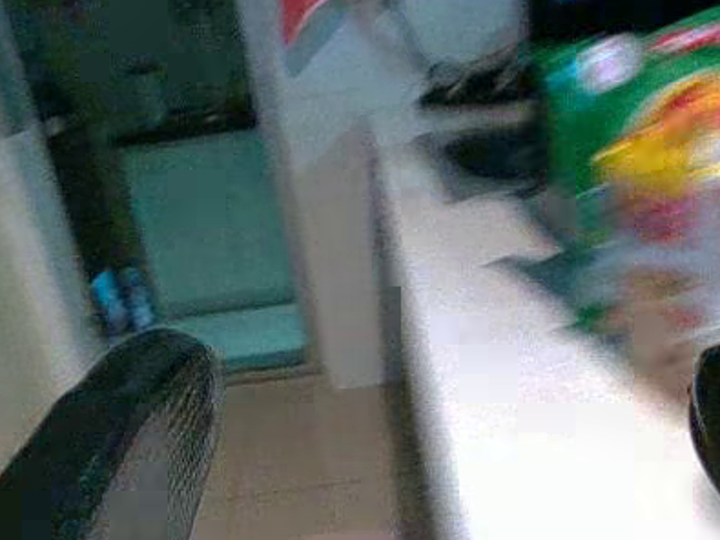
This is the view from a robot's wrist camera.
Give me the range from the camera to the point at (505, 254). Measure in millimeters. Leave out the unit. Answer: 557
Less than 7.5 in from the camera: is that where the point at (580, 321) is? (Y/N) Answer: N
